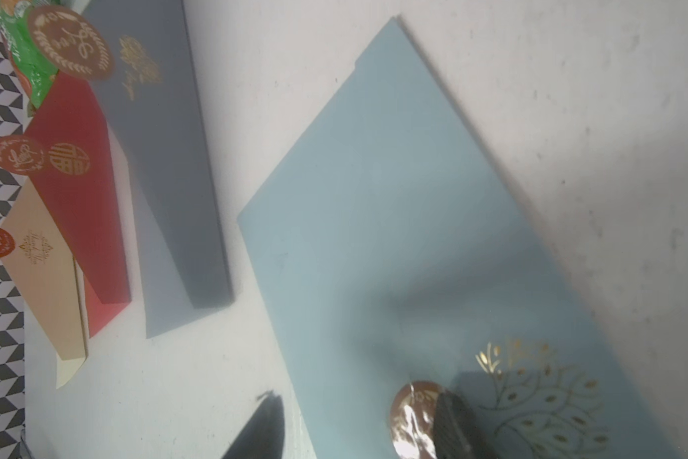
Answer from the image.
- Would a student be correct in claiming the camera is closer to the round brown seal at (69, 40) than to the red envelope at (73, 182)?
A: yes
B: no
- A: yes
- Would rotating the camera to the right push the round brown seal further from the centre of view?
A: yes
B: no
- A: yes
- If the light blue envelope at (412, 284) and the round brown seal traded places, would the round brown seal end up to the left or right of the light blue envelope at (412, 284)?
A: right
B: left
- A: right
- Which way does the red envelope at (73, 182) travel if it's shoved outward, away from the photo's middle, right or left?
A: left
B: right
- A: left
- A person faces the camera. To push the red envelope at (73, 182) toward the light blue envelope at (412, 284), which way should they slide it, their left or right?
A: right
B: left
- B: left
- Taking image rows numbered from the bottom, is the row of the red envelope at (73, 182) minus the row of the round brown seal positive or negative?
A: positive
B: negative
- B: negative
